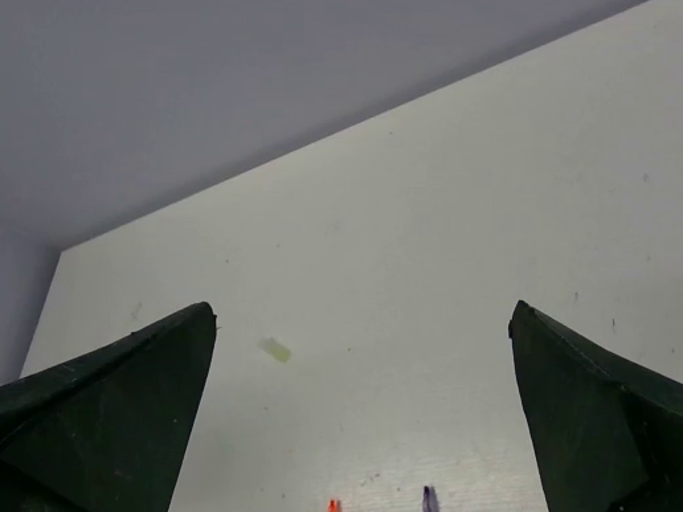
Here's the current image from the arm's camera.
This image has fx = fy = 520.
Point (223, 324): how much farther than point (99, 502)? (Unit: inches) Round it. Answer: Around 21 inches.
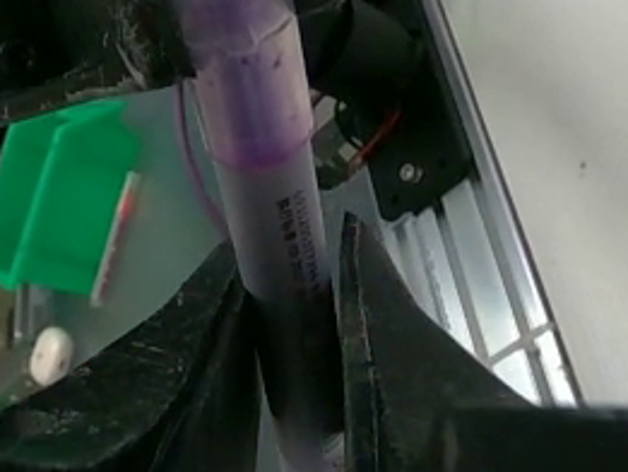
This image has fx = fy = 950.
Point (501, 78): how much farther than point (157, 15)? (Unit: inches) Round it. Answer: Around 18 inches.
